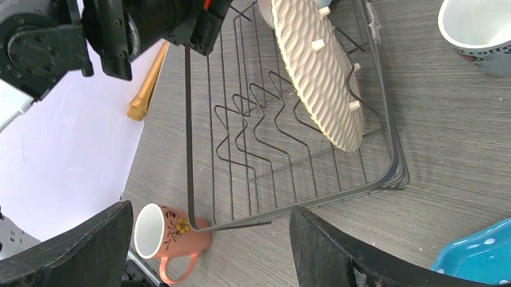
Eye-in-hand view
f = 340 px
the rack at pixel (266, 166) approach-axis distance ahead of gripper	24.2 cm
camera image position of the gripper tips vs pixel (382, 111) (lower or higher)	lower
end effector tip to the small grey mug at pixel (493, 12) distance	31.2 cm
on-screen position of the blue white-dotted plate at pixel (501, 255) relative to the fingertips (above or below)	below
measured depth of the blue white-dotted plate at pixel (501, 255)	27.2 cm
